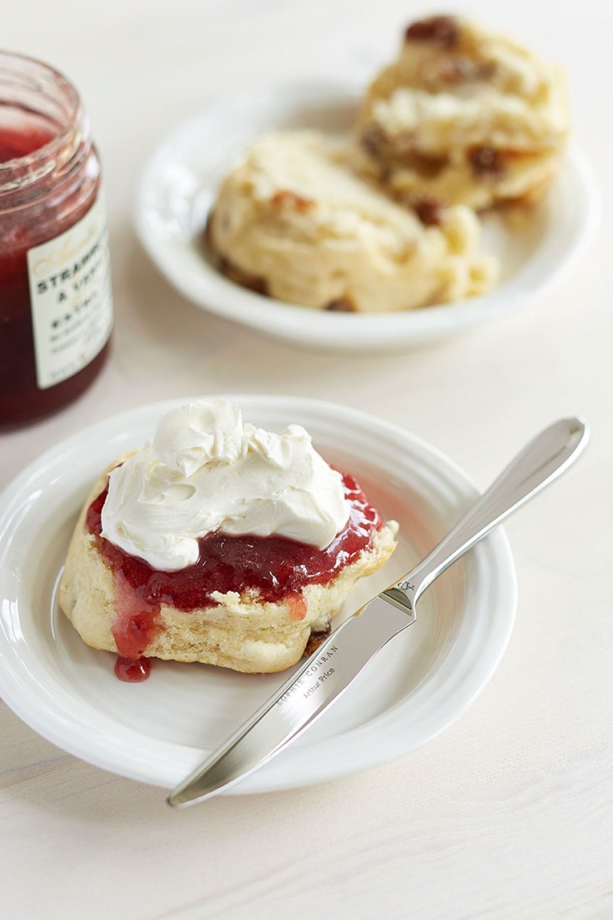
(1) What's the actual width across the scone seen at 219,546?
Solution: Somewhere near 7.9 cm.
